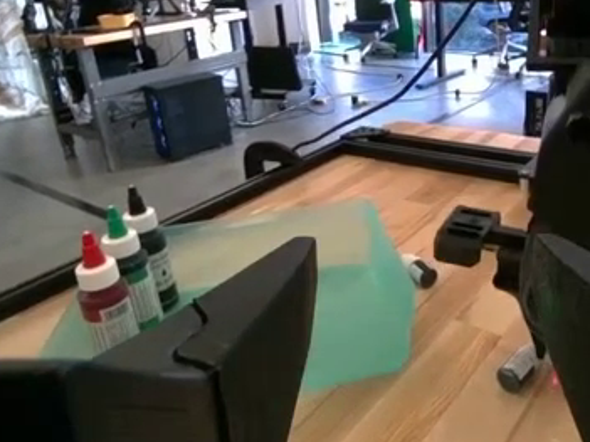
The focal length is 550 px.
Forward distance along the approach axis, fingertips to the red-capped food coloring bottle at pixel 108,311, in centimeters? Roughly 23.5 centimeters ahead of the tips.
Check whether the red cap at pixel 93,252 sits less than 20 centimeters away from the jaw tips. no
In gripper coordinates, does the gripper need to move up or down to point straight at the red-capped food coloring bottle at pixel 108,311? It's down.
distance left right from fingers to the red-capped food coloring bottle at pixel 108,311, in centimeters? It's 20.6 centimeters left.
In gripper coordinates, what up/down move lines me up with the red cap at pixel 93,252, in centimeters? Shift 13.4 centimeters down.
